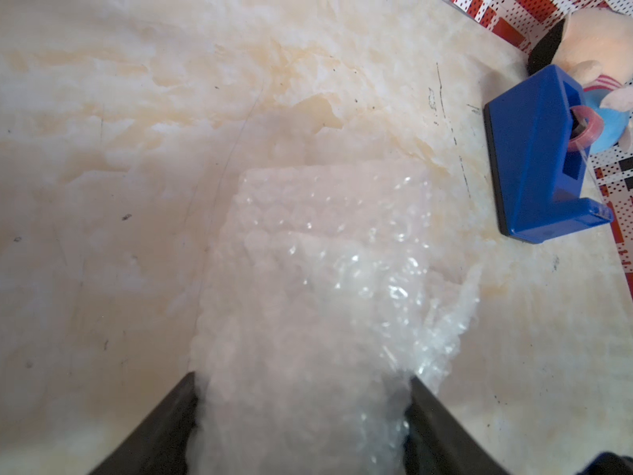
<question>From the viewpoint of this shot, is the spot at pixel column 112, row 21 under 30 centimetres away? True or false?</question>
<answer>true</answer>
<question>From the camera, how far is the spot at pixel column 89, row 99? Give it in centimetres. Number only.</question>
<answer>12.0</answer>
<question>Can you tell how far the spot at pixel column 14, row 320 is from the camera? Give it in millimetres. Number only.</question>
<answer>94</answer>
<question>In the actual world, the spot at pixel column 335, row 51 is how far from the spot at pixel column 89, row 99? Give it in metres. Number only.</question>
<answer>0.173</answer>
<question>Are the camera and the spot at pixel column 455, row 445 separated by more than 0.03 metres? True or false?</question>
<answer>true</answer>
